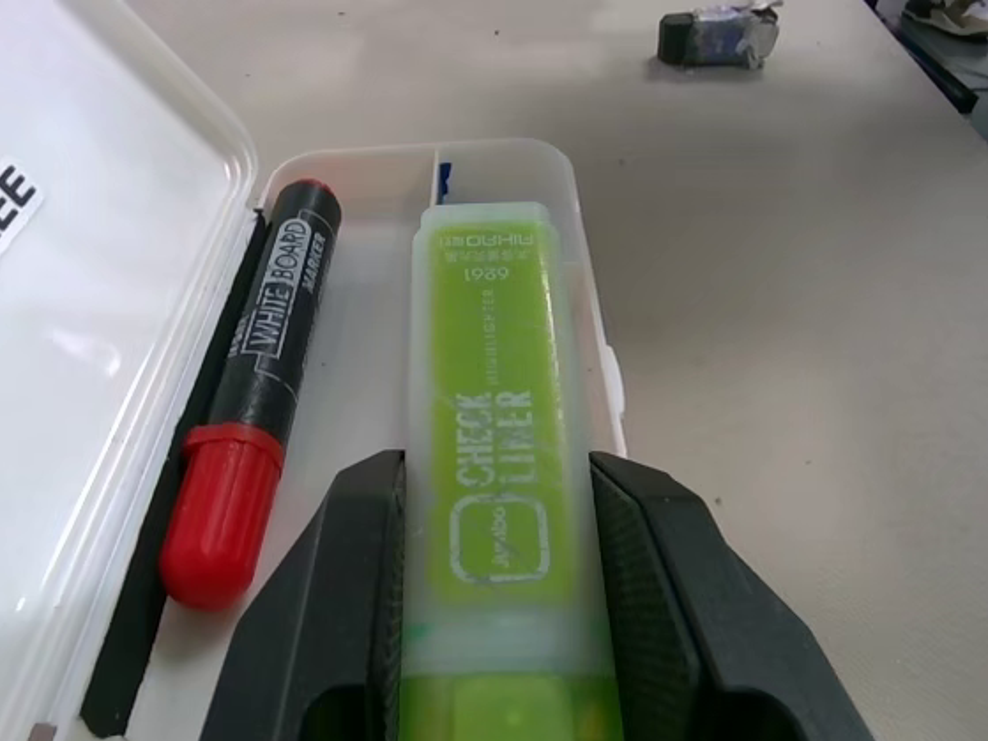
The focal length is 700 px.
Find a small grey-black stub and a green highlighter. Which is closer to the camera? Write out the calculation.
Small grey-black stub: pixel (716, 30), depth ≈ 24.7 cm
Green highlighter: pixel (494, 480), depth ≈ 8.8 cm
Depths: 8.8 < 24.7
Closer to the camera: green highlighter
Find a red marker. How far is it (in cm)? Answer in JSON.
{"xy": [244, 480], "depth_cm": 12.5}
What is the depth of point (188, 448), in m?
0.129
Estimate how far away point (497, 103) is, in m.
0.245
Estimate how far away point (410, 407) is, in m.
0.099
